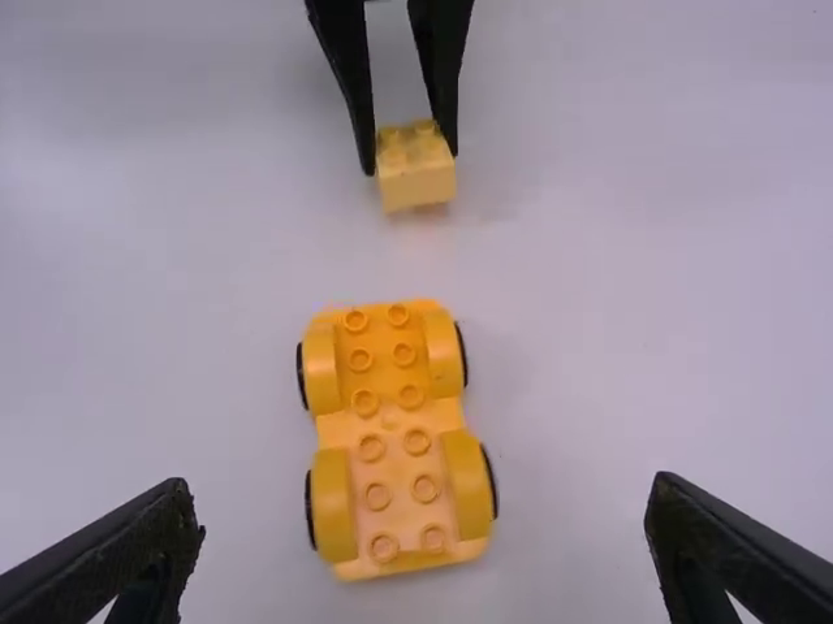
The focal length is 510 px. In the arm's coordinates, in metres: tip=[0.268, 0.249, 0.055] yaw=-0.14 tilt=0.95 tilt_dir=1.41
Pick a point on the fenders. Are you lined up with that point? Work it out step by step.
Fenders: at (333, 506)
Spot straight below the gripper: (417, 540)
Gap right in the image ≈ -0.025 m
Gap up in the image ≈ 0.009 m
Image right, in the arm's axes = (cos(yaw), sin(yaw)) = (cos(-0.14), sin(-0.14)) = (0.990, -0.140)
Image up, in the arm's axes = (-sin(yaw), cos(yaw)) = (0.140, 0.990)
Move = gap right * image right + gap up * image up = -0.025 * (0.990, -0.140) + 0.009 * (0.140, 0.990) = (-0.023, 0.012) m
New position = tip + move = (0.268, 0.249) + (-0.023, 0.012) = (0.245, 0.261) m
Distance to move = sqrt((-0.023)^2 + 0.012^2) = 0.026 m
Lined up (within 0.02 m)? 0.026 >= 0.02, so no
